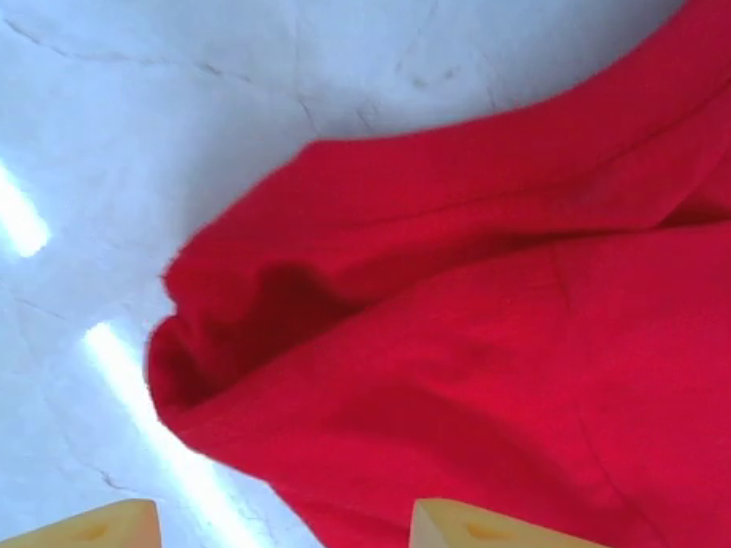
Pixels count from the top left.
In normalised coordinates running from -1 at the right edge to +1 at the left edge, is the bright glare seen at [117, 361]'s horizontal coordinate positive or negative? positive
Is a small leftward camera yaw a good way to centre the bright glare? yes
